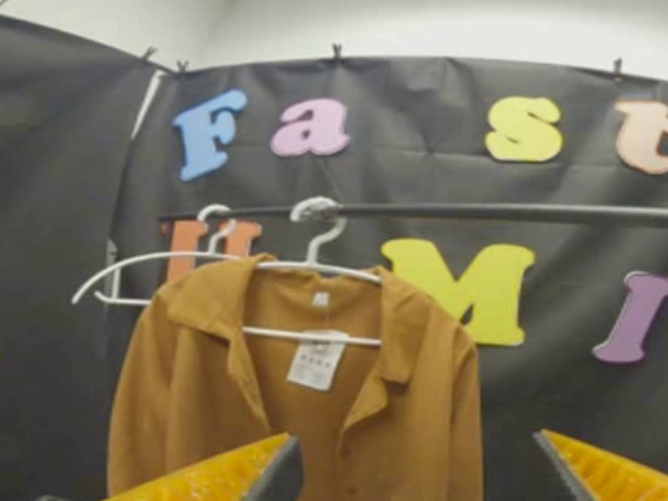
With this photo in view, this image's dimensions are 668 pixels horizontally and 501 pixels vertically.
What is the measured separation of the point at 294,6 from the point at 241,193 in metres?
0.94

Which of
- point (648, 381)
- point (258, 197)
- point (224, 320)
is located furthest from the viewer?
point (258, 197)

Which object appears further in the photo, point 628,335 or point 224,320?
point 628,335

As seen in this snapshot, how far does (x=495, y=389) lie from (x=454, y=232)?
0.42m

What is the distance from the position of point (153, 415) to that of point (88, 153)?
36.38 inches

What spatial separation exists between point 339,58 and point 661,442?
4.654ft

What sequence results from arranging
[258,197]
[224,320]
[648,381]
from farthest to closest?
[258,197] > [648,381] > [224,320]

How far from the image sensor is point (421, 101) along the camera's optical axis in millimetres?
999

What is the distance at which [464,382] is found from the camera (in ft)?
1.56

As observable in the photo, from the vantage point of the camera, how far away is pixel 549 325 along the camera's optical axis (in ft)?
2.75

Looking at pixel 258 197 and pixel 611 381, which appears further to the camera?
pixel 258 197

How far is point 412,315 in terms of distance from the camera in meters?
0.46

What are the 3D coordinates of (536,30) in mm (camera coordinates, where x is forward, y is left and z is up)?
(1006, -545, 791)

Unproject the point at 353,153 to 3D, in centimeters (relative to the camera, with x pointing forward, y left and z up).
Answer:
(104.2, -4.1, 27.2)

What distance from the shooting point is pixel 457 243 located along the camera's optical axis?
3.069 ft

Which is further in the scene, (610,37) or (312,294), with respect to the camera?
(610,37)

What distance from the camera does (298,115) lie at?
1.11 meters

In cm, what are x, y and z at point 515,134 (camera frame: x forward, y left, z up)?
(90.5, -40.4, 32.4)

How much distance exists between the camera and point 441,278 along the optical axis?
942mm

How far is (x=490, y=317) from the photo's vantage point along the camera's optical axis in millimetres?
893

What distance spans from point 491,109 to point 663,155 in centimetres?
43.2

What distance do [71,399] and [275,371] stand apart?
0.88m

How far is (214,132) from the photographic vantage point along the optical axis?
3.880ft
